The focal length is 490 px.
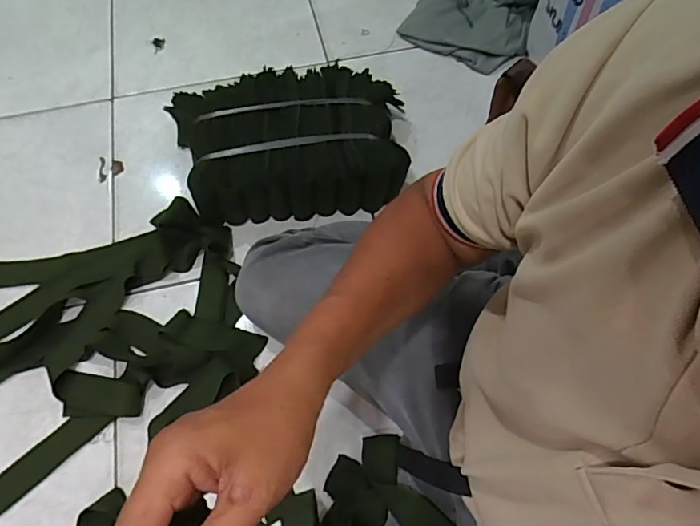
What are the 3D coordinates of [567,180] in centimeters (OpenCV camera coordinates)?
(11.2, -4.2, 25.5)

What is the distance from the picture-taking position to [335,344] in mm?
311

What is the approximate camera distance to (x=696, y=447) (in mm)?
187

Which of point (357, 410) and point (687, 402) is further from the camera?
point (357, 410)

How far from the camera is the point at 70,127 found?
2.882ft

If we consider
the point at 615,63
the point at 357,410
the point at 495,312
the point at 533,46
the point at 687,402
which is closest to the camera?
the point at 687,402

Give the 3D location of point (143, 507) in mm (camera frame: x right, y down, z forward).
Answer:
(-92, 108, 220)

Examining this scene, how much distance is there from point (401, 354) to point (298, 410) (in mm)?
270

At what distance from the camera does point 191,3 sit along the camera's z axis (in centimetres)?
102.5

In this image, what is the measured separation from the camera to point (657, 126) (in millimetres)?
219

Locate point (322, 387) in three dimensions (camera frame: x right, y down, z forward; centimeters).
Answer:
(-1.6, 7.2, 28.6)

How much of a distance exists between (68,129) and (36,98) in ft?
0.376

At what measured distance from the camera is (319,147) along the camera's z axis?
728mm

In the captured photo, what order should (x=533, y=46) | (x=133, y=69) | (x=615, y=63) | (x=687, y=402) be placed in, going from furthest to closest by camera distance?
(x=133, y=69) > (x=533, y=46) > (x=615, y=63) > (x=687, y=402)

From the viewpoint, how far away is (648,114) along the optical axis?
21.9 centimetres

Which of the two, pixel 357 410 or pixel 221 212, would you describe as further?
pixel 221 212

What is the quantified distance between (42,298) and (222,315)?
0.892ft

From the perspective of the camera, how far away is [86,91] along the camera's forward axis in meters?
0.930

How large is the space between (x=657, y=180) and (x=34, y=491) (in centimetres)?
72.3

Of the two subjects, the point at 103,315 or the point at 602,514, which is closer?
the point at 602,514

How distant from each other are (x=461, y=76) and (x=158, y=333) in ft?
2.242

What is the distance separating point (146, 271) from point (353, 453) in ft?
1.302

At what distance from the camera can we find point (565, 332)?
0.804 feet
